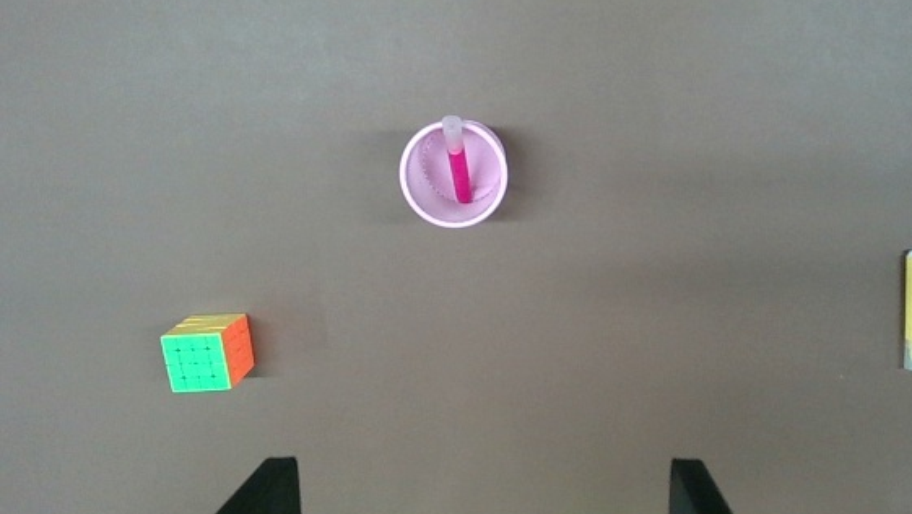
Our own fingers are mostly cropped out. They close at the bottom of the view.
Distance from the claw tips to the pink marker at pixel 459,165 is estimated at 41.6 centimeters.
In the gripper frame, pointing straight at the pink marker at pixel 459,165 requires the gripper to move up.
